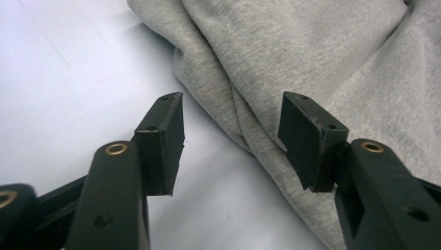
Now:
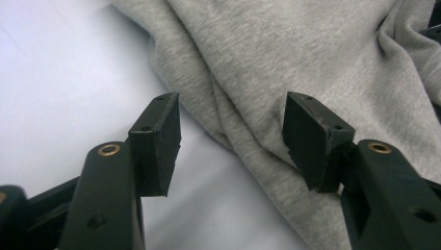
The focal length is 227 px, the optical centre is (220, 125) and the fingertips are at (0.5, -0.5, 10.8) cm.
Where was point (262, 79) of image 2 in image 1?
[273, 85]
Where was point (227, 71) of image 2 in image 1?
[243, 79]
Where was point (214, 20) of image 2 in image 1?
[233, 36]
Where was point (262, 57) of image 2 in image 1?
[273, 67]
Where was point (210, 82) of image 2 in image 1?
[230, 89]
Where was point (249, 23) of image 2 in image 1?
[262, 39]
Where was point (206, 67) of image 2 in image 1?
[226, 75]
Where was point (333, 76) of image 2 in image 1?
[336, 86]
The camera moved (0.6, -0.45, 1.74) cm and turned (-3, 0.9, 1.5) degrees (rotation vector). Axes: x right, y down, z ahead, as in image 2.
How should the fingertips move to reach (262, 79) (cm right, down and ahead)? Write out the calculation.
In image 1: (273, 85)
Lens distortion: small
With the camera's turn undone = (273, 85) rotated by (3, -0.9, -1.5) degrees = (269, 71)
Parallax in y = 71 - 79 = -8 px, too small to triangulate
Depth ≈ 11.2 cm
Right of the camera = (x - centre x) × depth / focal length = (262 - 220) × 11.2 / 227 = 2.1 cm
Down from the camera = (y - centre y) × depth / focal length = (79 - 125) × 11.2 / 227 = -2.3 cm
Offset = (right, down, depth) - fingertips = (2.1, -2.3, 11.2) - (0.5, -0.5, 10.8) = (1.6, -1.8, 0.4) cm
Would the fingertips close on that exact spot? maybe
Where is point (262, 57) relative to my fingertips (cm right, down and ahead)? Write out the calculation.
In image 1: (273, 67)
Lens distortion: small
With the camera's turn undone = (273, 67) rotated by (3, -0.9, -1.5) degrees = (268, 53)
Parallax in x = 268 - 262 = 6 px, too small to triangulate
Depth ≈ 11.5 cm
Right of the camera = (x - centre x) × depth / focal length = (262 - 220) × 11.5 / 227 = 2.1 cm
Down from the camera = (y - centre y) × depth / focal length = (57 - 125) × 11.5 / 227 = -3.4 cm
Offset = (right, down, depth) - fingertips = (2.1, -3.4, 11.5) - (0.5, -0.5, 10.8) = (1.6, -2.9, 0.7) cm
Would the fingertips close on that exact spot? no
